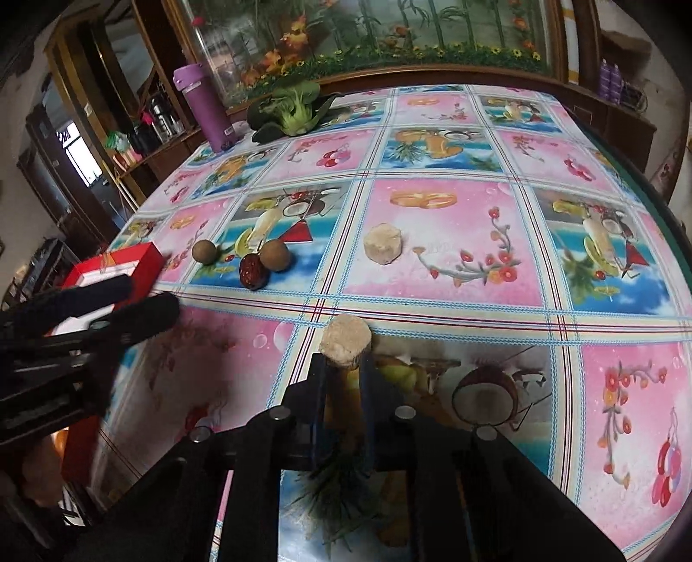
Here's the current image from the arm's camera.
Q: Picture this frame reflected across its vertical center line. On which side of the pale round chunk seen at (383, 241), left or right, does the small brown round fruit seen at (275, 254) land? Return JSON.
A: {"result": "right"}
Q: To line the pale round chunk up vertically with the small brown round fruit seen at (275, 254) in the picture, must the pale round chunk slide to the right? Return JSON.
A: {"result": "no"}
